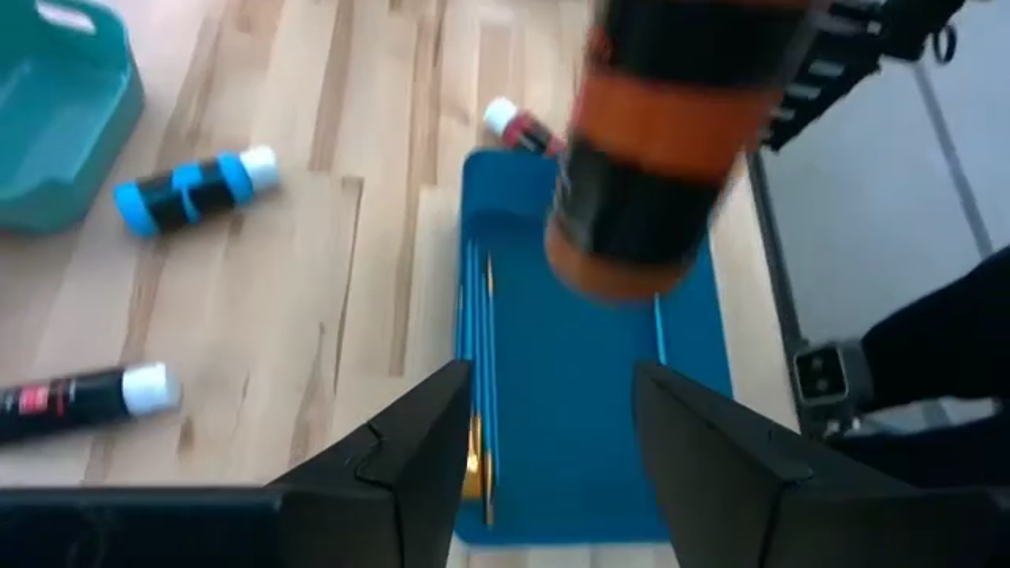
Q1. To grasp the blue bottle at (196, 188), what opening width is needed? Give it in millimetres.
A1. About 38 millimeters

